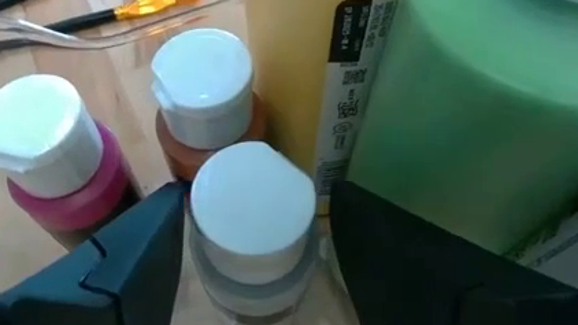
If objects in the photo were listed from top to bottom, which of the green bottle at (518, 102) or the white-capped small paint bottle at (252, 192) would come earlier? the green bottle
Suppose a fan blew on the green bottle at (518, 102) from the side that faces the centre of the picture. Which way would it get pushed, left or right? right
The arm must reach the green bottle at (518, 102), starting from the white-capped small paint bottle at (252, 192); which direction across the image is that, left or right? right
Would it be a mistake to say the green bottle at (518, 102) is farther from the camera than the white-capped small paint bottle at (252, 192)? yes
